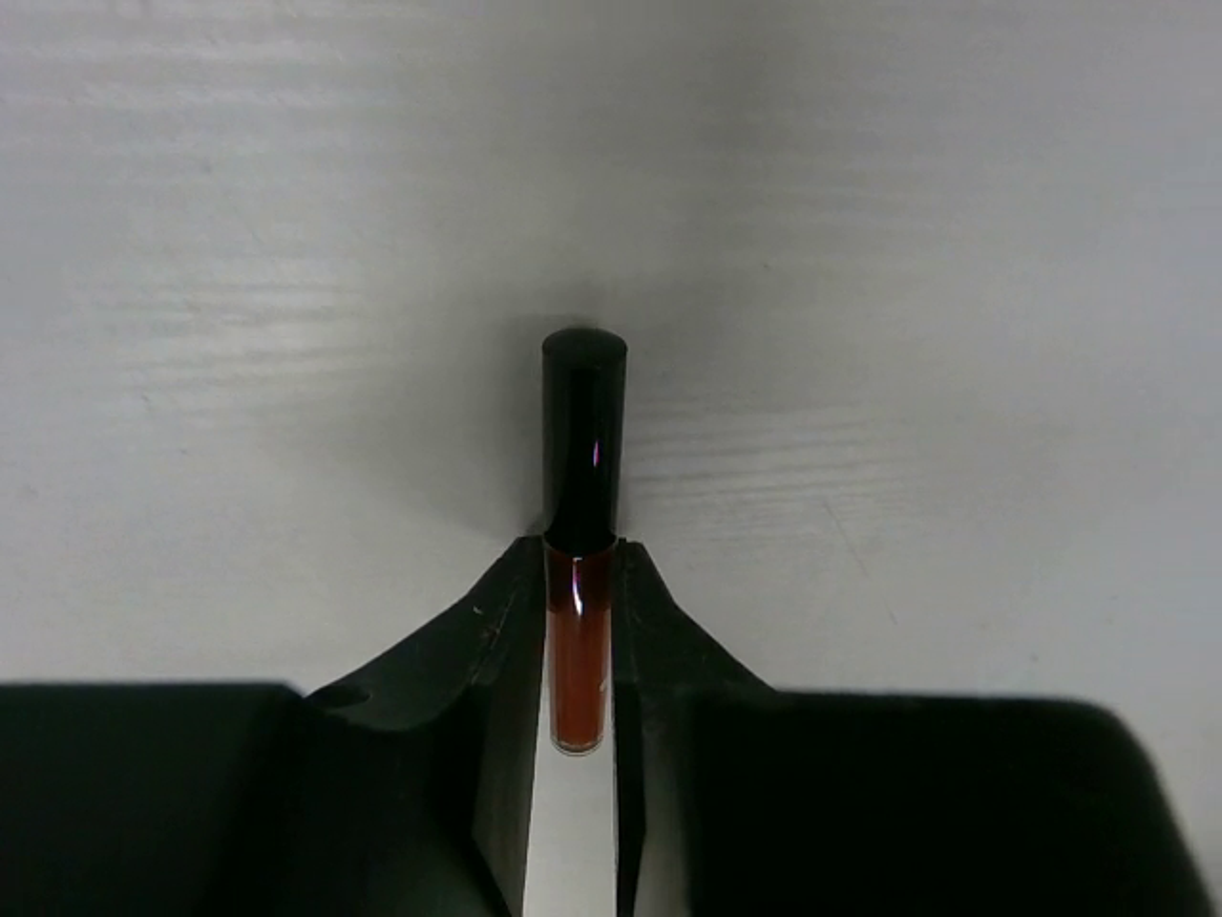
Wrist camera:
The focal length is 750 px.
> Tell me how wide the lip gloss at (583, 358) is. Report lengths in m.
0.013 meters
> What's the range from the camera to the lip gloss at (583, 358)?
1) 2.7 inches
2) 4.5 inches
2)
